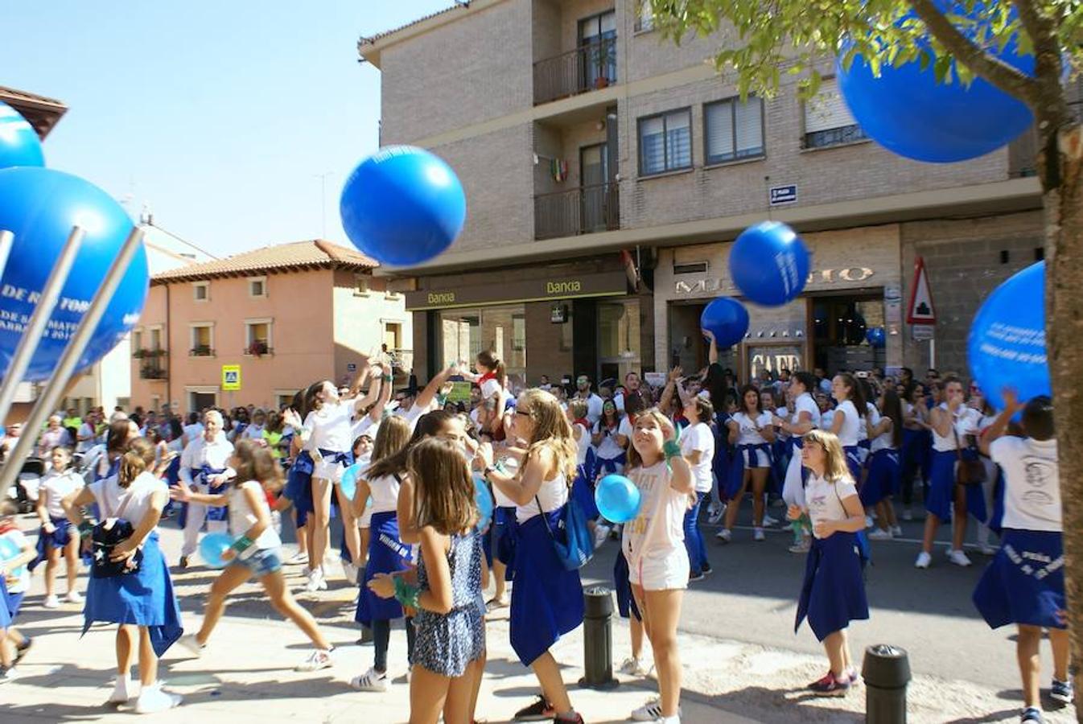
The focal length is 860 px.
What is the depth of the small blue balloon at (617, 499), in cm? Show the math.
Endpoints: (617, 473), (617, 524)
Actual span ≈ 25.0 cm
Apparent span = 524 − 473 = 51 px
Depth = focal length × actual span / apparent span = 860 × 25.0 / 51 = 421.6 cm
